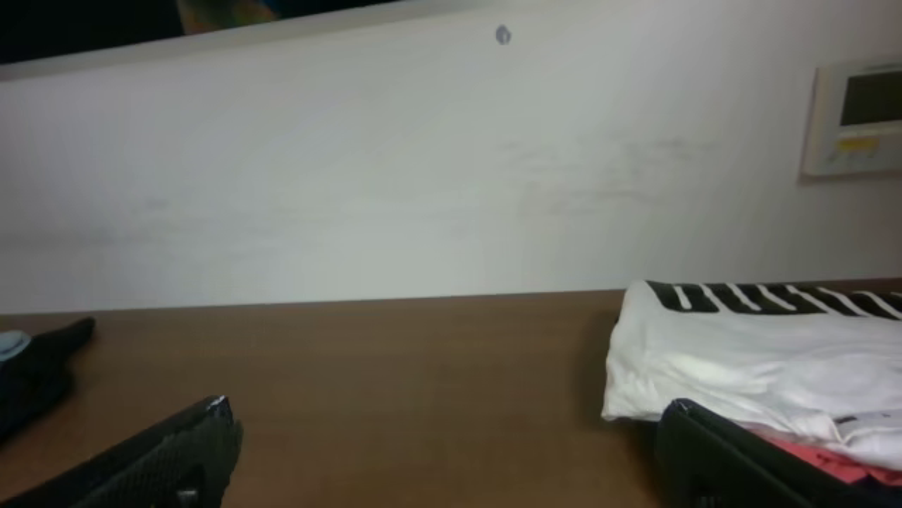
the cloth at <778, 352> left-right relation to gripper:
right
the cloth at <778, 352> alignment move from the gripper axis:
right 0.25 metres and down 0.14 metres
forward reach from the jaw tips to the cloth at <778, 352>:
0.22 metres
